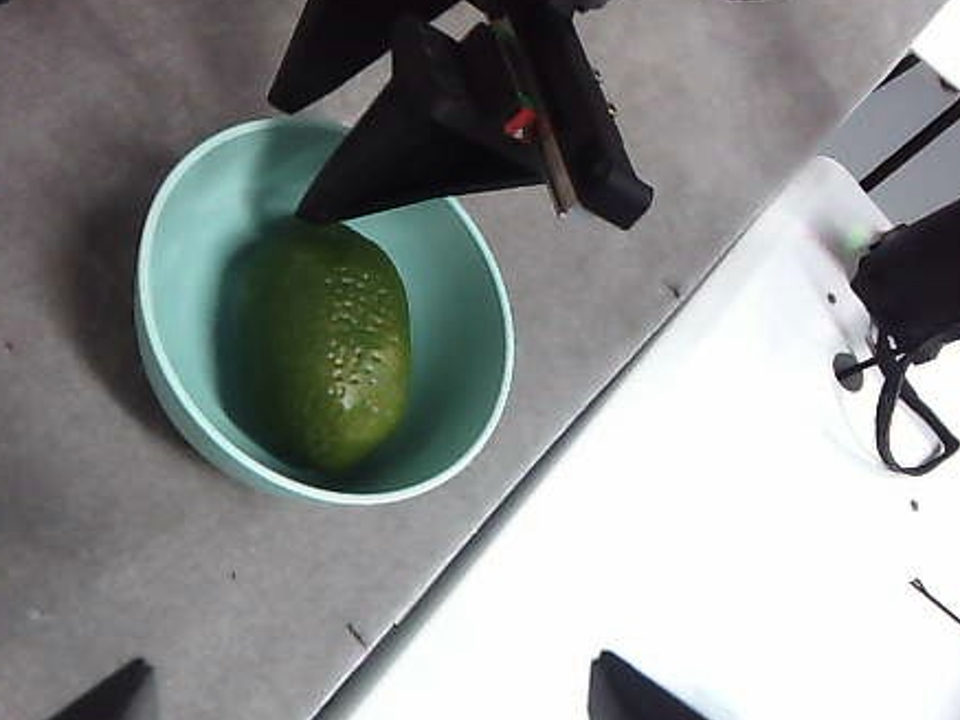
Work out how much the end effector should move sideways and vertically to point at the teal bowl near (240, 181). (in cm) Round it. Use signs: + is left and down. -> 4, -4
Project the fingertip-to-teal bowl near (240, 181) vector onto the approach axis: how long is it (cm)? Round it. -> 22
